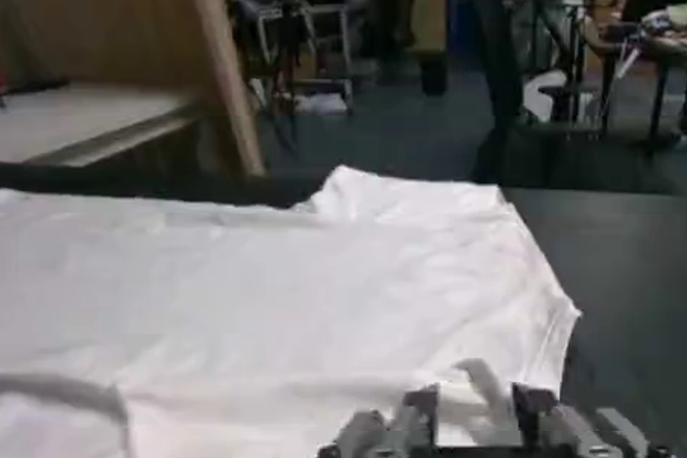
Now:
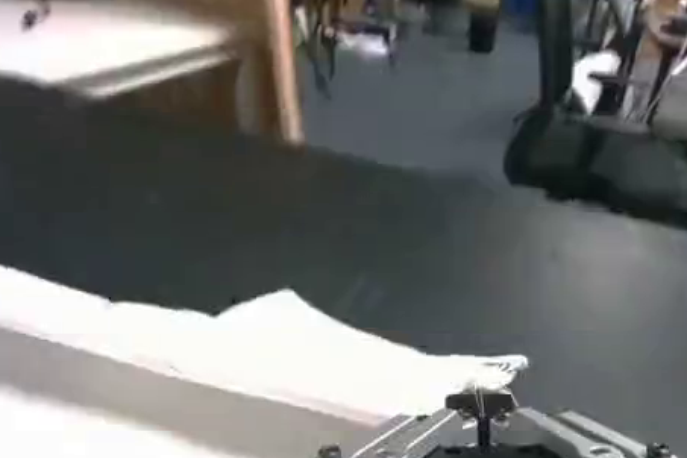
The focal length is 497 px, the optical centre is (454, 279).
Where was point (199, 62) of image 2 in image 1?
[155, 132]
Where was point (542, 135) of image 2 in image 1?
[502, 152]
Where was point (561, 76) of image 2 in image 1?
[510, 91]
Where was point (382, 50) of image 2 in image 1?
[341, 106]
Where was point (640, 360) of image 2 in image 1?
[613, 304]
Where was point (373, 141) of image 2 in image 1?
hidden
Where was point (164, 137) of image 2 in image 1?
[125, 190]
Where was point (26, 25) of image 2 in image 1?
out of view
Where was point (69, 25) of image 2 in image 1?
[25, 113]
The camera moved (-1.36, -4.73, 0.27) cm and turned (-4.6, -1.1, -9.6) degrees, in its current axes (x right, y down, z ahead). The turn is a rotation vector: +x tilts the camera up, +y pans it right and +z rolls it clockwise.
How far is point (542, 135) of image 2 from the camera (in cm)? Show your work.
Same point in image 1: (502, 152)
Lens distortion: small
Without the rotation = (502, 152) rotated by (4.6, 1.1, 9.6) degrees = (537, 119)
Shift in y = 119 - 135 = -16 px
Pixels from centre = 119 - 279 = -160 px
Depth = (focal length * move down - pixels from centre * move ahead) / shift = (497 * (-4.73) - (-160) * 0.27) / (-16) = (-2350.81 - (-43.2)) / (-16) = -2307.61 / (-16) = 144.2 cm
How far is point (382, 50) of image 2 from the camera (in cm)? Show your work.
Same point in image 1: (341, 106)
Lens distortion: small
Without the rotation = (341, 106) rotated by (4.6, 1.1, 9.6) degrees = (382, 44)
Shift in y = 44 - 50 = -6 px, too small to triangulate
Estimated depth ~ 431.6 cm
